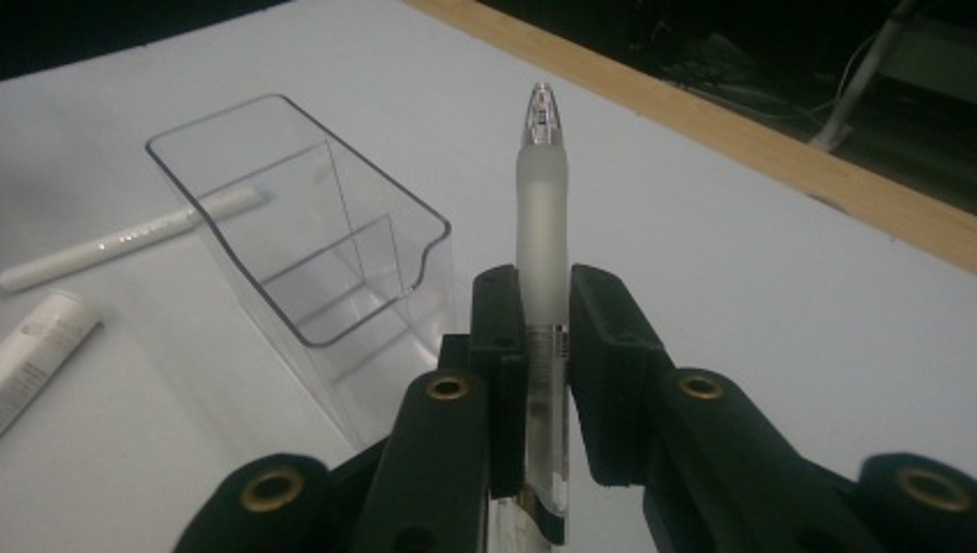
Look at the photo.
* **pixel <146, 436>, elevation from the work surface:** 0 millimetres
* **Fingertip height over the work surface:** 131 millimetres
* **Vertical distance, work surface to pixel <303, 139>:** 99 millimetres
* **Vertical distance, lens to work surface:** 219 millimetres
